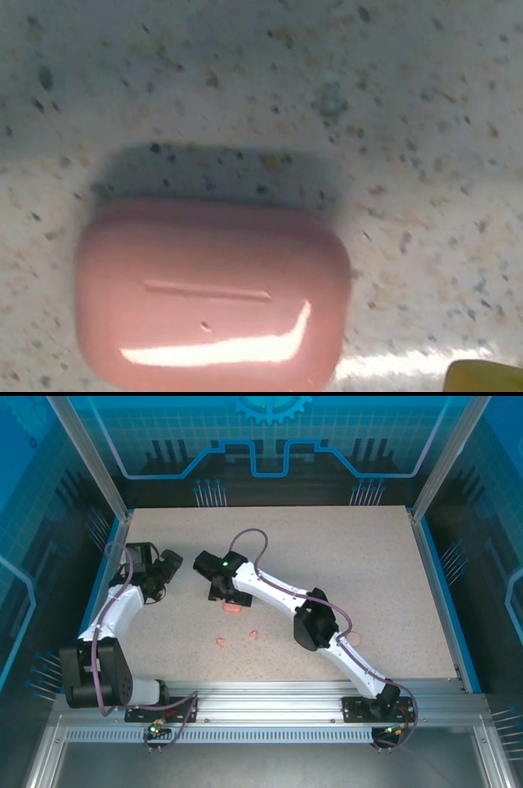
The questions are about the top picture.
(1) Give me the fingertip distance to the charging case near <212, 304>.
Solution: 31 millimeters, roughly.
